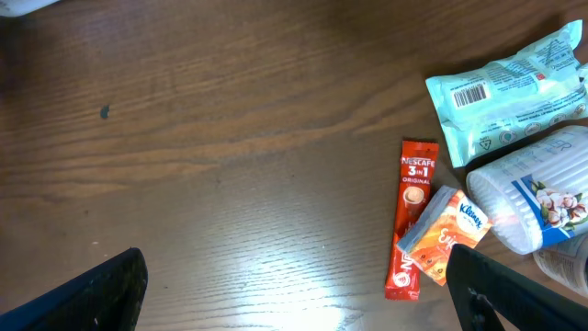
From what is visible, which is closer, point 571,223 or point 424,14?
point 571,223

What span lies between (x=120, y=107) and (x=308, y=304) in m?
0.288

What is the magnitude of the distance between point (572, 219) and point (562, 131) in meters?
0.074

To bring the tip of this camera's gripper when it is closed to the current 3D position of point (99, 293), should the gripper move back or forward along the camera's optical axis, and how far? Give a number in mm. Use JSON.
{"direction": "back", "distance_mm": 21}

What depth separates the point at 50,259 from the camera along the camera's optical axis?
0.335 meters

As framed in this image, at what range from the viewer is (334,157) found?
0.299 meters

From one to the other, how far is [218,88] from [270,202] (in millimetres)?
129

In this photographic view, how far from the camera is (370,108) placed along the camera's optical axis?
29.3 cm

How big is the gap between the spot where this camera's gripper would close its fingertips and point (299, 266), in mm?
225

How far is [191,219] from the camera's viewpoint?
1.038 feet

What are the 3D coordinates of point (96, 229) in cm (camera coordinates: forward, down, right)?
(32.7, 7.2, -21.5)

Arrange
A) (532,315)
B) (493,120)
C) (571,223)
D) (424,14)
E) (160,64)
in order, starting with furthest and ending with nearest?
(160,64) → (424,14) → (493,120) → (571,223) → (532,315)

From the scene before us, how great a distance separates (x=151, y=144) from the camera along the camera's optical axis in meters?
0.316

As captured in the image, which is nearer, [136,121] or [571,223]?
[571,223]

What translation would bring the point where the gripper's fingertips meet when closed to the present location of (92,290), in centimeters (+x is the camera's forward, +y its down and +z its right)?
(-2.4, -0.5, -4.8)

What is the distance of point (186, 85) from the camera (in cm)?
30.9

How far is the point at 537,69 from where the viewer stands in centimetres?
24.8

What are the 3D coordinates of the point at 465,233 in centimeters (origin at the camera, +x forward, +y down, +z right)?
(25.4, 6.0, 14.9)

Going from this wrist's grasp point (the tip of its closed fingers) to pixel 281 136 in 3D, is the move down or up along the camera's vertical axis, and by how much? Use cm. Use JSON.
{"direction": "up", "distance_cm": 6.3}

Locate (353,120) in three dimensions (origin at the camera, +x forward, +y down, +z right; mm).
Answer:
(295, -43, 61)

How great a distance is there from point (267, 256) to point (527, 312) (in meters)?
0.266

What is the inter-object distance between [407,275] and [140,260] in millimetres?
267

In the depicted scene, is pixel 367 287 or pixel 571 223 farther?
pixel 367 287

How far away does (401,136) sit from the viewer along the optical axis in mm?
291

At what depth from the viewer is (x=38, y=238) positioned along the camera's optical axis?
13.18 inches

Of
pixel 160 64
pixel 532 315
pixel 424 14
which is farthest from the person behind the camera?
pixel 160 64

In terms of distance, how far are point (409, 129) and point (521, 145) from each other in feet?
0.322
